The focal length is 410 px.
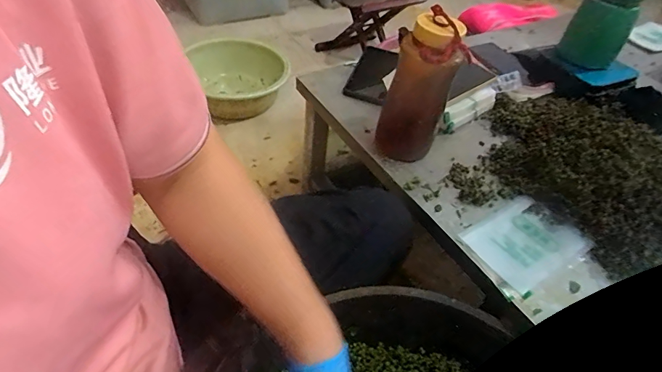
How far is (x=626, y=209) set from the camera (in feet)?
1.775

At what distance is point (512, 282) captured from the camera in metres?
0.497

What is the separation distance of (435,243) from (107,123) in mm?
418

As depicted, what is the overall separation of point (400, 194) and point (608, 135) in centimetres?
32.4

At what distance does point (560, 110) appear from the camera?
2.457 feet

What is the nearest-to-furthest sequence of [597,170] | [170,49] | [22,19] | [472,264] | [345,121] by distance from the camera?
[22,19] < [170,49] < [472,264] < [597,170] < [345,121]

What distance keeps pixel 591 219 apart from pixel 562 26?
2.257ft

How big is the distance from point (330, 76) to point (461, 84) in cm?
24.8

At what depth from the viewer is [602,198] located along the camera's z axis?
54.6cm

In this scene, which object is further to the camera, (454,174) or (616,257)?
(454,174)

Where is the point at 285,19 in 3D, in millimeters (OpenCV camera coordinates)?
(-253, -924, 2300)

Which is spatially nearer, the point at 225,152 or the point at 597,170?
the point at 225,152

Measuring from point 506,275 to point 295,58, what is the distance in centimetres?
159.6

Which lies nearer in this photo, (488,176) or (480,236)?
(480,236)

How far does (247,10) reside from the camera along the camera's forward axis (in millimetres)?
1979

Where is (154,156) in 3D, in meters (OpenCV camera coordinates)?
(-0.127, -0.021, 0.297)

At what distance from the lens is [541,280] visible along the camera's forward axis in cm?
49.8

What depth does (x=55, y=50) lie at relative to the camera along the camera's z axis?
19.6 cm

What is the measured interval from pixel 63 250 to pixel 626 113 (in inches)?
34.20

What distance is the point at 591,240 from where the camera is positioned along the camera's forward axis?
534mm

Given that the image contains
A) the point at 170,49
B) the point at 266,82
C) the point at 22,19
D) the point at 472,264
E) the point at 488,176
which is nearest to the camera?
the point at 22,19

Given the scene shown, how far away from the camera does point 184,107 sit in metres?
0.308

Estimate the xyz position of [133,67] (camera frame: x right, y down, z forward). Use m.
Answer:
(-0.116, -0.069, 0.242)
